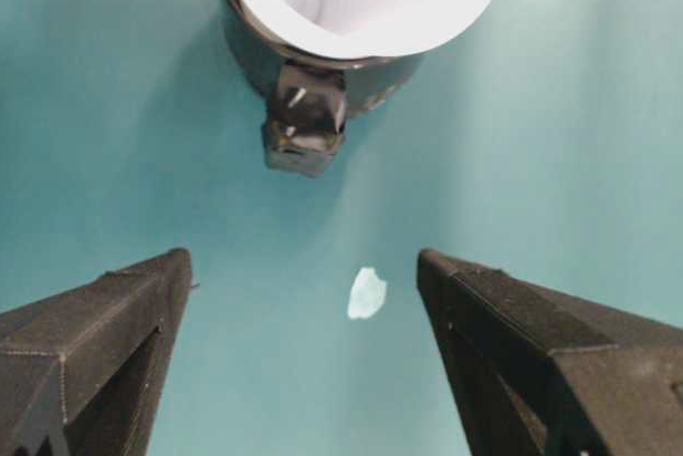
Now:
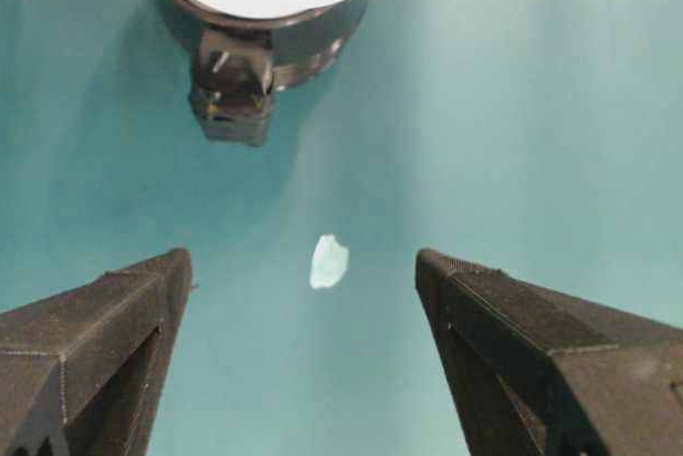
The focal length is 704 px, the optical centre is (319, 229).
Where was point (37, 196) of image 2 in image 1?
[88, 204]
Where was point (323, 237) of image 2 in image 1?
[363, 269]
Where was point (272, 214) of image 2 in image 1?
[315, 242]
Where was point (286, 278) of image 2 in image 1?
[324, 306]
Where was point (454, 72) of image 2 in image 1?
[501, 120]
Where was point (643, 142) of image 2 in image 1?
[676, 204]
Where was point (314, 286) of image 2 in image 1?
[351, 315]
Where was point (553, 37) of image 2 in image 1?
[597, 95]
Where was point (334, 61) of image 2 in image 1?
[384, 102]
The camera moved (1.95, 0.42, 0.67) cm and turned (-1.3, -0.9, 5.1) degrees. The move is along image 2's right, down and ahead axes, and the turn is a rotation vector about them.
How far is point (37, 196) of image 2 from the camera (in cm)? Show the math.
In image 1: (88, 204)
Lens distortion: small
With the camera's turn undone = (88, 204) rotated by (1.3, 0.9, -5.1) degrees = (98, 208)
Disparity in x = 98 - 37 = 61 px
Pixels from centre = 98 - 319 = -221 px
Depth = (focal length · move right - pixels from centre · move ahead) / disparity = (704 · 1.95 - (-221) · 0.67) / 61 = (1372.8 - (-148.07)) / 61 = 1520.87 / 61 = 24.9 cm
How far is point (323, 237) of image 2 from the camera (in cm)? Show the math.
In image 1: (363, 269)
Lens distortion: small
With the camera's turn undone = (363, 269) rotated by (1.3, 0.9, -5.1) degrees = (377, 248)
Disparity in x = 377 - 323 = 54 px
Pixels from centre = 377 - 319 = 58 px
Depth = (focal length · move right - pixels from centre · move ahead) / disparity = (704 · 1.95 - 58 · 0.67) / 54 = (1372.8 - 38.86) / 54 = 1333.94 / 54 = 24.7 cm
